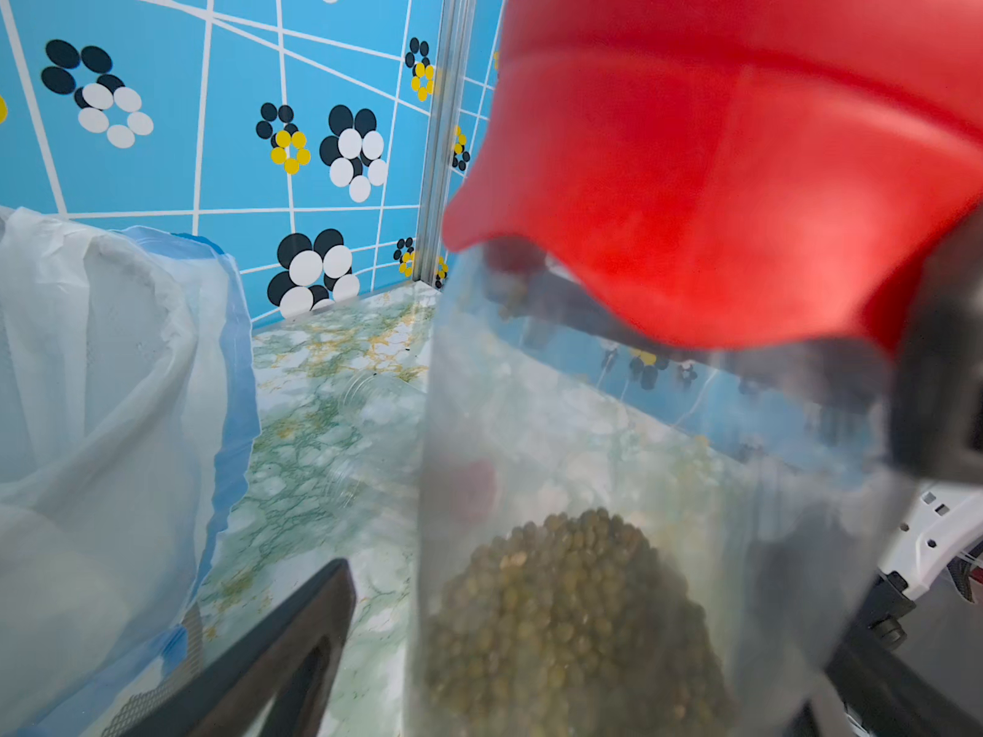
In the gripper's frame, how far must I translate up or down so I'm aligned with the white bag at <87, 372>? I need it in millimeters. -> down 24 millimetres
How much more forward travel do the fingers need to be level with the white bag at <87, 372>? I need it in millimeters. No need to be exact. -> 129 millimetres
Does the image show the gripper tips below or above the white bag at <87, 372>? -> below
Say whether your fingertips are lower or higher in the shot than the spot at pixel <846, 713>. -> higher
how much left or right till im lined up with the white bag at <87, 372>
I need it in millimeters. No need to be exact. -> left 247 millimetres
